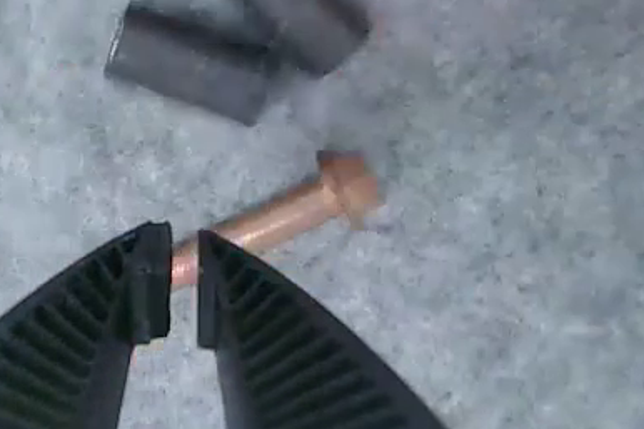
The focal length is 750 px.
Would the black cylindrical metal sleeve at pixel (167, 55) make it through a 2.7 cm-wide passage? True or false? true
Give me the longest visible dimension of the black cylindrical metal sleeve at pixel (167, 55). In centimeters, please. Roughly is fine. roughly 3 cm
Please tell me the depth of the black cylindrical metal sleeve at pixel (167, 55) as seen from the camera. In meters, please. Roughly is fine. roughly 0.15 m
